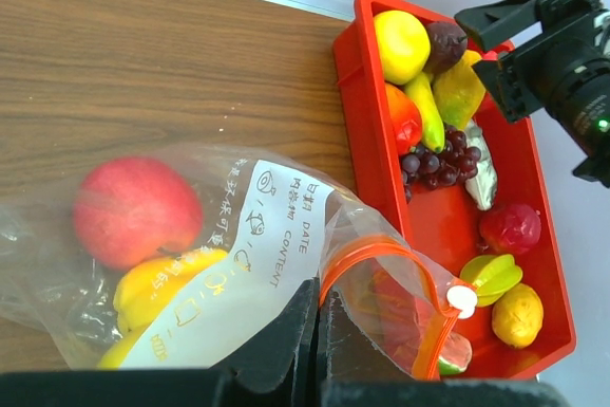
The physical width of the red apple comes out to 8 cm.
In camera coordinates, the orange-red zipper has a depth of 14 cm.
In this image, the depth of the red apple is roughly 27 cm.
